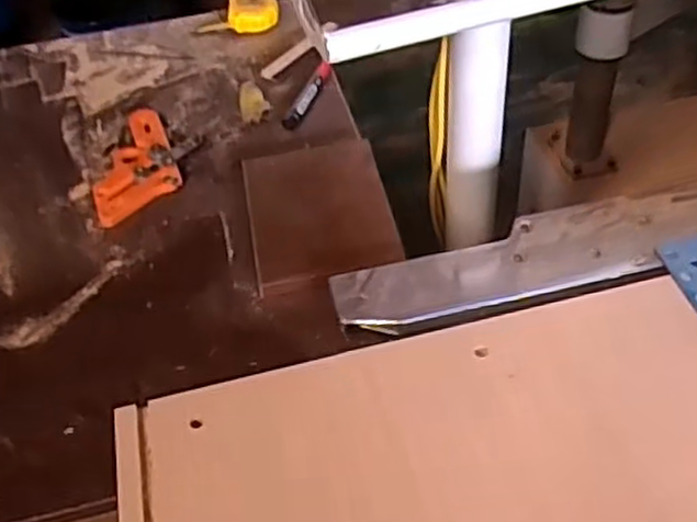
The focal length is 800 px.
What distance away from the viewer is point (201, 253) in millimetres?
801

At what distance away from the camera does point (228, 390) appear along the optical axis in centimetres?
64.8

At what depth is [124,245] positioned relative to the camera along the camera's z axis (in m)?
0.820

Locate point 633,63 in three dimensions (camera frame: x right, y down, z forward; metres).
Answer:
(0.957, -0.664, 2.653)

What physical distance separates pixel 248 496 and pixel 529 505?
0.667ft

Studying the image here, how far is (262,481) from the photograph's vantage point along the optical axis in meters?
0.598

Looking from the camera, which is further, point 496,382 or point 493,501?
point 496,382

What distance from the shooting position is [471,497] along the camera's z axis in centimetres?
57.1

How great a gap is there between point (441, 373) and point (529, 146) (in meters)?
0.837

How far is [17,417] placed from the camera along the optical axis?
687 millimetres

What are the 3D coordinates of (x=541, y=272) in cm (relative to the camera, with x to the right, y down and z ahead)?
(17.4, 1.0, 71.4)

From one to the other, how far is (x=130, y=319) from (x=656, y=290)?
473 mm

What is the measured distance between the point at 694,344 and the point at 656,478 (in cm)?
12.9

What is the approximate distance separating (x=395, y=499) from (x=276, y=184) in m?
0.381

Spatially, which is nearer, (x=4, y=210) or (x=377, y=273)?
(x=377, y=273)

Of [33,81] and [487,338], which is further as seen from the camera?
[33,81]

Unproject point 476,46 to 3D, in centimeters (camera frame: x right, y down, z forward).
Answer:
(12.9, -21.6, 80.0)

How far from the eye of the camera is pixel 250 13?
1076 millimetres

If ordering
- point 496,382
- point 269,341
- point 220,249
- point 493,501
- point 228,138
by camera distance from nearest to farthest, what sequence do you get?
point 493,501 < point 496,382 < point 269,341 < point 220,249 < point 228,138

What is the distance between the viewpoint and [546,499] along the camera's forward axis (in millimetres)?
564

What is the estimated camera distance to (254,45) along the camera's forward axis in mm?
1070

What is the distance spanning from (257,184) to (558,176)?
642mm

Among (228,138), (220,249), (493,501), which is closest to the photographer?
(493,501)
